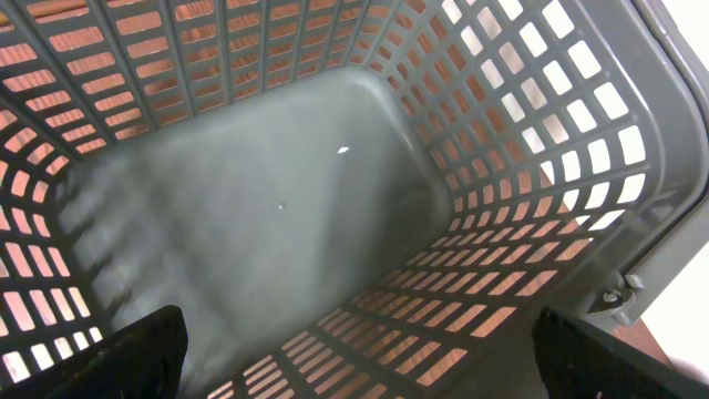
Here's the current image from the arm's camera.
Input: Figure out whether point (352, 279) or point (388, 126) is nearer the camera.
Output: It's point (352, 279).
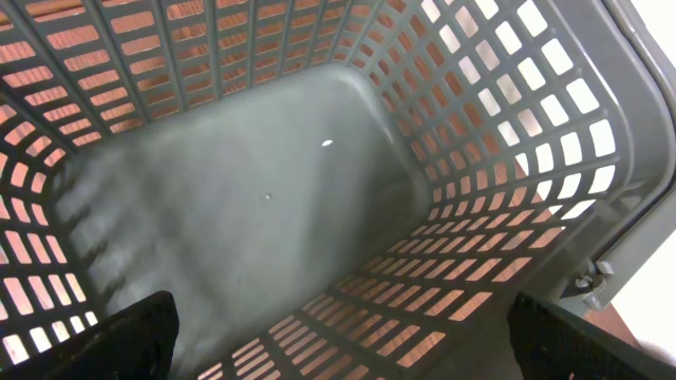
Input: Figure out whether point (540, 151) or point (285, 267) is nearer the camera.
Output: It's point (540, 151).
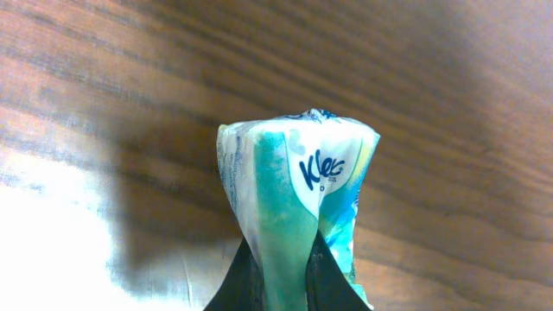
Input: Figure out whether point (69, 228) or point (390, 182) is nearer the camera.
Output: It's point (69, 228).
